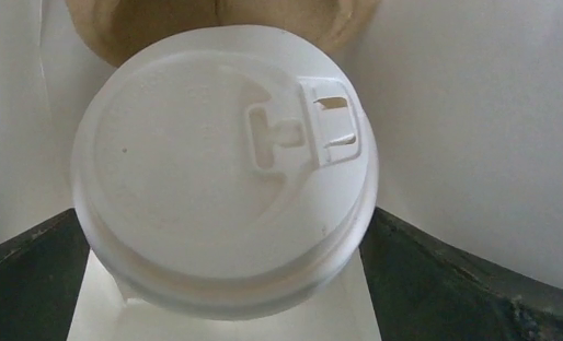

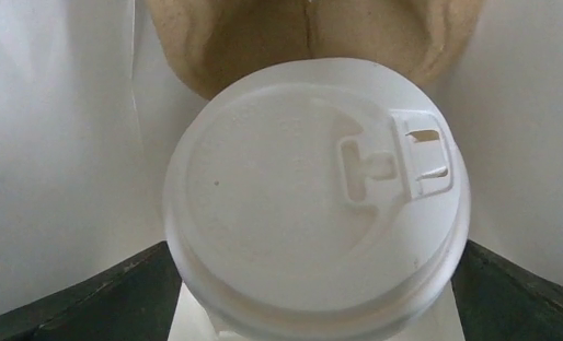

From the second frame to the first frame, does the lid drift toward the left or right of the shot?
left
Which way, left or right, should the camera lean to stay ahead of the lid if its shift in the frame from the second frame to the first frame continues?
left
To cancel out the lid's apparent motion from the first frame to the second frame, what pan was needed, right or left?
right
